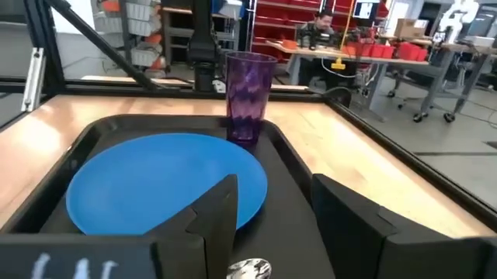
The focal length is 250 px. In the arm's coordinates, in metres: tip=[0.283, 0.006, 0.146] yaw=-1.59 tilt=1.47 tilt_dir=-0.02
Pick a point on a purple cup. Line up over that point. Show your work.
Purple cup: at (248, 92)
Going straight down, the gripper lands: below the picture
Gap right in the picture: about -0.010 m
Gap up in the picture: about 0.318 m
Picture right, in the arm's axes = (cos(yaw), sin(yaw)) = (cos(-1.59), sin(-1.59)) = (-0.019, -1.000)
Picture up, in the arm's axes = (-sin(yaw), cos(yaw)) = (1.000, -0.019)
Move = gap right * picture right + gap up * picture up = -0.010 * (-0.019, -1.000) + 0.318 * (1.000, -0.019) = (0.318, 0.004) m
New position = tip + move = (0.283, 0.006) + (0.318, 0.004) = (0.601, 0.010) m
Distance to move = sqrt(0.318^2 + 0.004^2) = 0.318 m
Lined up already (within 0.02 m)? 0.318 >= 0.02, so no
